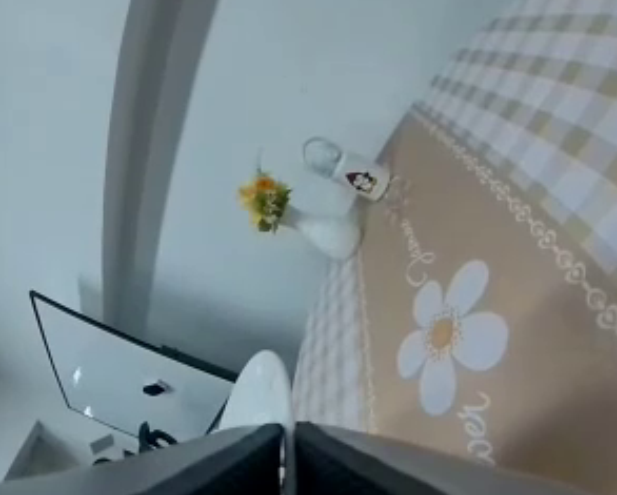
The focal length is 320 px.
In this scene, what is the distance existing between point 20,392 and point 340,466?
152.04 inches

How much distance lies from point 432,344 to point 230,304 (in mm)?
1150

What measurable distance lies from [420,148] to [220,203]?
2.305 ft

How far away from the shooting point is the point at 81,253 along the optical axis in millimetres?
1201

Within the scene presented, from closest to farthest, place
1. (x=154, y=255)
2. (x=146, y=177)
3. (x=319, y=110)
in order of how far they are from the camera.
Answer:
(x=319, y=110)
(x=146, y=177)
(x=154, y=255)

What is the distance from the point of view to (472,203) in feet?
1.24

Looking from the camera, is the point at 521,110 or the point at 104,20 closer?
the point at 521,110

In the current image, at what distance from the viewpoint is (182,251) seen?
123.8 cm

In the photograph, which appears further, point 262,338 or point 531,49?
point 262,338

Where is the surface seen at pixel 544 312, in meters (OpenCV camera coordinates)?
(0.191, 0.050, 0.222)

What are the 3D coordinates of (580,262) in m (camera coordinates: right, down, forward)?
(0.212, 0.008, 0.207)

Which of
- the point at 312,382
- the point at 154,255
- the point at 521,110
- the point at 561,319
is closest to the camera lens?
the point at 561,319

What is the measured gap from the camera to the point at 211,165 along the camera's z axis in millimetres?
995

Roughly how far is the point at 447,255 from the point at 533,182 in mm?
137

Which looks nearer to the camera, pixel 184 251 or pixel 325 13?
pixel 325 13

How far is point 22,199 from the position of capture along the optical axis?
3.597 feet

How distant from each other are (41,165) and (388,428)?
55.43 inches

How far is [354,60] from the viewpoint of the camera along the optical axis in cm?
77.3

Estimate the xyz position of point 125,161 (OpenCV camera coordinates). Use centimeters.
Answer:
(-64.1, -31.4, 100.4)

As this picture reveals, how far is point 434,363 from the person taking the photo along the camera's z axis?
31.9 centimetres

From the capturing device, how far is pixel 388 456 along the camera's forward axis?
78mm

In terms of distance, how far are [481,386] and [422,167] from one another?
436 mm

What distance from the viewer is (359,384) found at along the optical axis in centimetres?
44.9
